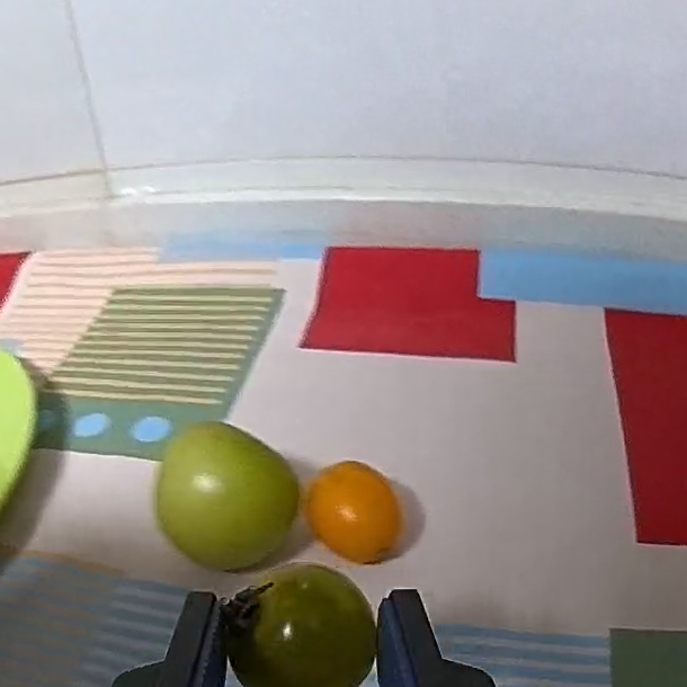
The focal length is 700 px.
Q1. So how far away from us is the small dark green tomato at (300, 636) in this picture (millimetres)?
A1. 111 mm

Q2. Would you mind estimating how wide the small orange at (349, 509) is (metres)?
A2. 0.032 m

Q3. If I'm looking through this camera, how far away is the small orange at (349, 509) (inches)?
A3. 9.0 in

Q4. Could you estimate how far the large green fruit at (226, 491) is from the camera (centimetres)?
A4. 21.7 cm

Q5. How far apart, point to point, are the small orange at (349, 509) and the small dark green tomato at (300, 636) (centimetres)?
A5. 11.9 cm

